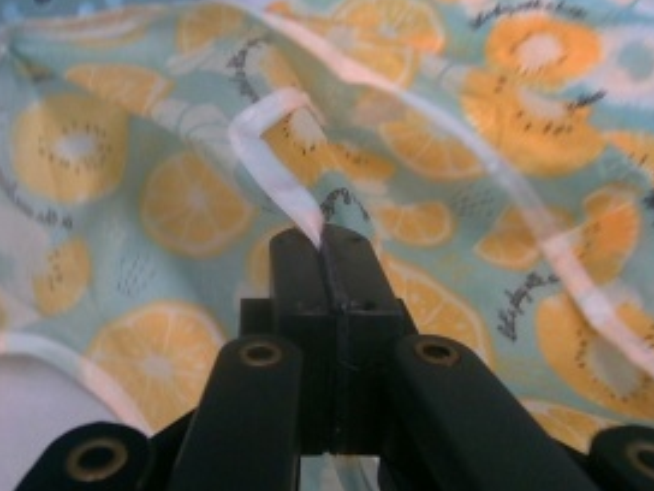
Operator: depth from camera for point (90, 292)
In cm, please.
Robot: The depth is 19.1 centimeters.
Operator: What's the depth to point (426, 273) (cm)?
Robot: 19.2 centimeters, roughly.
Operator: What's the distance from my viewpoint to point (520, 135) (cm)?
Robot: Roughly 20.7 centimeters.
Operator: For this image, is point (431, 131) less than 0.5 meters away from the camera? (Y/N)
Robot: Y
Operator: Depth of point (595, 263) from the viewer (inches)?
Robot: Somewhere near 7.4 inches.
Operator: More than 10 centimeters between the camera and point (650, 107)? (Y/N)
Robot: Y
